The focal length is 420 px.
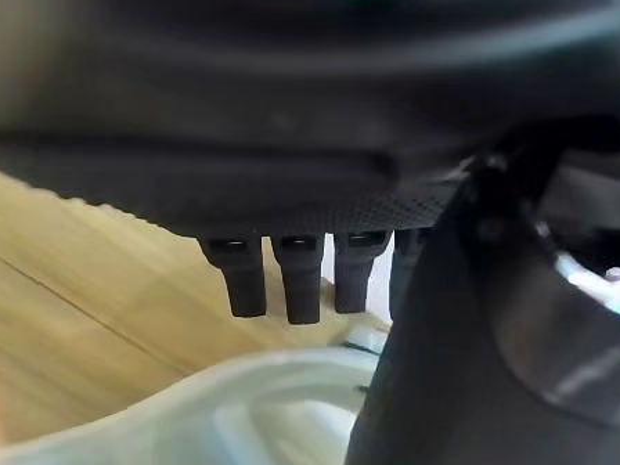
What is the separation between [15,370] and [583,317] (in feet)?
0.546

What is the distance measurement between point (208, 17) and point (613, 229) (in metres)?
0.054

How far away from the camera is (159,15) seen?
45 millimetres

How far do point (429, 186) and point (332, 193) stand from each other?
1.5cm

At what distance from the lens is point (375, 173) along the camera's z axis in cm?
6.2

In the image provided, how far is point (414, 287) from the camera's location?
6.6cm

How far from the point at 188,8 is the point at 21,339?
0.153 metres

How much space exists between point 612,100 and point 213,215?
0.062 meters

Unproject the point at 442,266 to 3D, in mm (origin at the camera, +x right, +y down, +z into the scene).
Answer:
(19, 5, 61)

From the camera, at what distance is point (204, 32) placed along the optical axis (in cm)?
4.6

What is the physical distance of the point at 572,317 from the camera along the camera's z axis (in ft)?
0.156

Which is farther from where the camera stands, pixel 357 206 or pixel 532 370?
pixel 357 206

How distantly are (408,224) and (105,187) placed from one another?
0.186 feet

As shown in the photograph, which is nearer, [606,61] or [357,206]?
[606,61]

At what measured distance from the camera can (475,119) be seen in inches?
2.09

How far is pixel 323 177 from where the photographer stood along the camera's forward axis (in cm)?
6.3

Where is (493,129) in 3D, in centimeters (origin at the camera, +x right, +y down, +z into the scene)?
(2.3, -1.3, 5.4)

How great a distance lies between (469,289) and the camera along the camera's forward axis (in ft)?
0.183

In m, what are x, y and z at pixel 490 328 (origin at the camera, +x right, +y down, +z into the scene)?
(0.024, 0.013, 0.053)

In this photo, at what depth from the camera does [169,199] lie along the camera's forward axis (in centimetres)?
7.1
